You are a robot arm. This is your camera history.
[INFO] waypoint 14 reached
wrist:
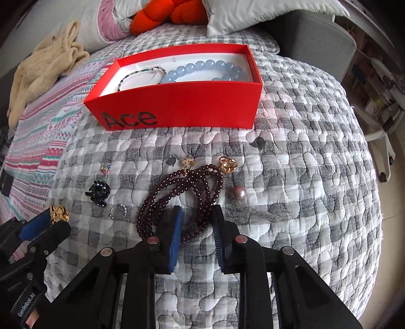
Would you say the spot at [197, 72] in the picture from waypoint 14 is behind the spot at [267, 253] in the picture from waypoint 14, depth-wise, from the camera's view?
yes
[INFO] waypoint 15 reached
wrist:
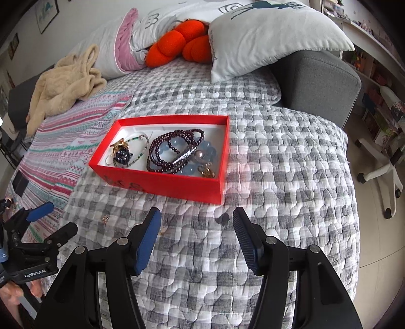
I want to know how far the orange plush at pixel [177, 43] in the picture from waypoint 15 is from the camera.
The orange plush at pixel [177, 43] in the picture from waypoint 15 sits about 0.480 metres away.
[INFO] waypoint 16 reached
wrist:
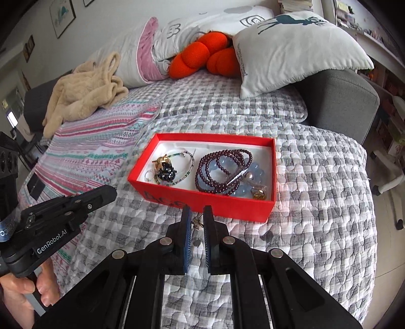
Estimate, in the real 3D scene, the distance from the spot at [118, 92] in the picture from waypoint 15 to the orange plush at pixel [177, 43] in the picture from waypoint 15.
It's about 0.327 metres.
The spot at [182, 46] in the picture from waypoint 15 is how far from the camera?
0.511 metres, roughly.
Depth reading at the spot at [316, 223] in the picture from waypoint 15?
0.140 metres.
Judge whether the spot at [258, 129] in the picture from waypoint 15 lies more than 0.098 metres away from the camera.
yes
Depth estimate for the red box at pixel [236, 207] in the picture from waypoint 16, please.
About 0.158 metres from the camera.
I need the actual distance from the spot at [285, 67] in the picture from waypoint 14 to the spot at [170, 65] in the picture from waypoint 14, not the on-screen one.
Around 0.200 metres, point to point.
